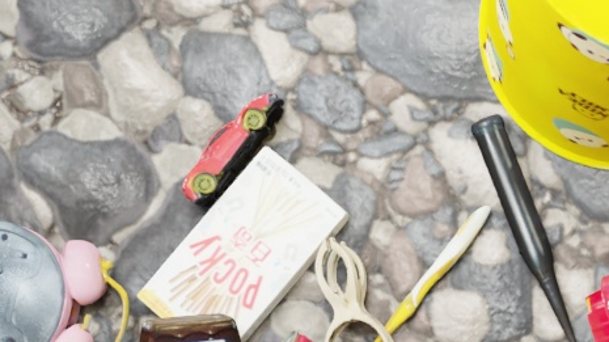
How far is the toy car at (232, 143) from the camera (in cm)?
93.1
